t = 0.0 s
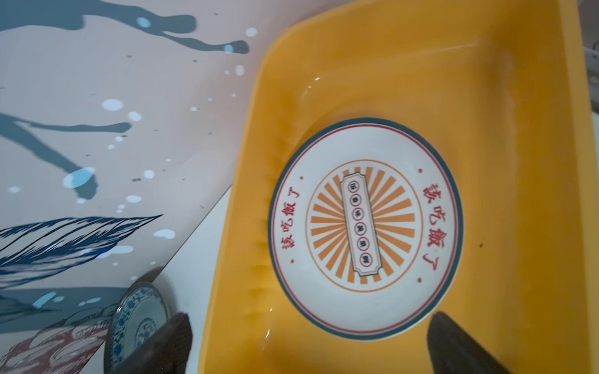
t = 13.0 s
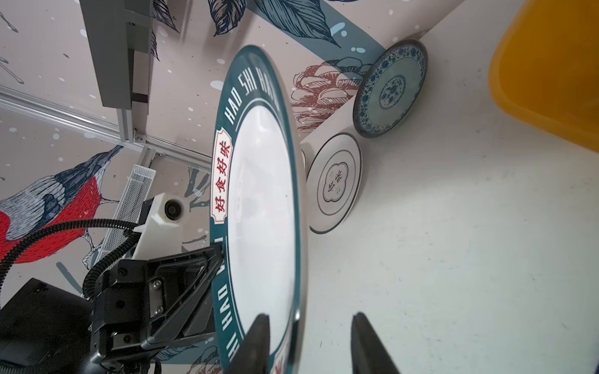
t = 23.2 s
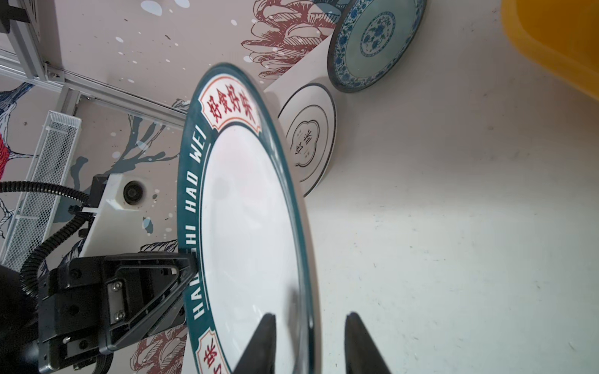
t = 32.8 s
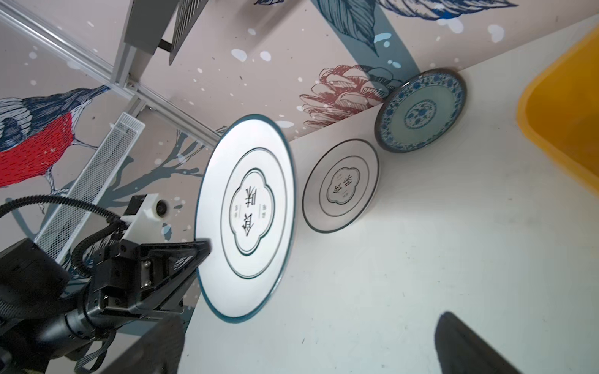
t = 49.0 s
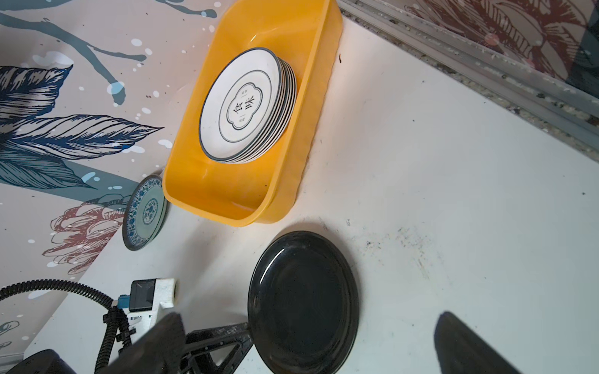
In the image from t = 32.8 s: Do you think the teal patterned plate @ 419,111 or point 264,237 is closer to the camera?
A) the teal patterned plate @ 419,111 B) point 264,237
B)
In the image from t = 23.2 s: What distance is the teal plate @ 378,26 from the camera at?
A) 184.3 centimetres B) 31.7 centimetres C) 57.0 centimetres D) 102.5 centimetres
B)
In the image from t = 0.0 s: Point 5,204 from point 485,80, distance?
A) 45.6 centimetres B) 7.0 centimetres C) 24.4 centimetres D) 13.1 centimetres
A)
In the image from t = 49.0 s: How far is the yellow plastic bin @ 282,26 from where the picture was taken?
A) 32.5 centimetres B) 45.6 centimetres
B)
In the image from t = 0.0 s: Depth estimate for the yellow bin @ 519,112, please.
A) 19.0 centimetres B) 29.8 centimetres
A)
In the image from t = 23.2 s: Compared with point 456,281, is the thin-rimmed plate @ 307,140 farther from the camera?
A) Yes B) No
A)
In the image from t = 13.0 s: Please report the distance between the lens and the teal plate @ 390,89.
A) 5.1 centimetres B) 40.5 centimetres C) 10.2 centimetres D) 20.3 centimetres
B)
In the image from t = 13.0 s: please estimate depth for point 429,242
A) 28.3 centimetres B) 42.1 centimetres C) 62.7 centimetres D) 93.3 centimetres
A)
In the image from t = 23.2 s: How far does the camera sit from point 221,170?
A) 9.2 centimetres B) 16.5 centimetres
B)
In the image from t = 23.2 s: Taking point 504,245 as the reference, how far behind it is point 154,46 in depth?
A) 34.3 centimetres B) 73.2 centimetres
A)
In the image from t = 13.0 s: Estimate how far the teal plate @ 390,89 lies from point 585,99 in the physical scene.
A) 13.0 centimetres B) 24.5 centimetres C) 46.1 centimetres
B)
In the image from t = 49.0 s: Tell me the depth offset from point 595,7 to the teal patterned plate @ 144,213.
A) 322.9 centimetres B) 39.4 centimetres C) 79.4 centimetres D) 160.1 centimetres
B)
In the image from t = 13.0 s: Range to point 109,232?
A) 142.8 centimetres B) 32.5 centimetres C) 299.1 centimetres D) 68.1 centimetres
D)
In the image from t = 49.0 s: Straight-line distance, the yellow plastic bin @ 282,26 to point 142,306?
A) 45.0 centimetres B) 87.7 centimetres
A)
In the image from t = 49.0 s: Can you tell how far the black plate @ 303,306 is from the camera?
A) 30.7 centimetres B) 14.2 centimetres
A)
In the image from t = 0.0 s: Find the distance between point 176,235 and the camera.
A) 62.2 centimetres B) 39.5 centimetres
B)
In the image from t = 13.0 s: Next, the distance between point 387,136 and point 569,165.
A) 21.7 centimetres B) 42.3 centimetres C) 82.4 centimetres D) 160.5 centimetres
A)
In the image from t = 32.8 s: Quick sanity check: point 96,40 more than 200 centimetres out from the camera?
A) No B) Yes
A)
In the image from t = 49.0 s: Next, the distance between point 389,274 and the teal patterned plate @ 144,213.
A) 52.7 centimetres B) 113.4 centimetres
A)
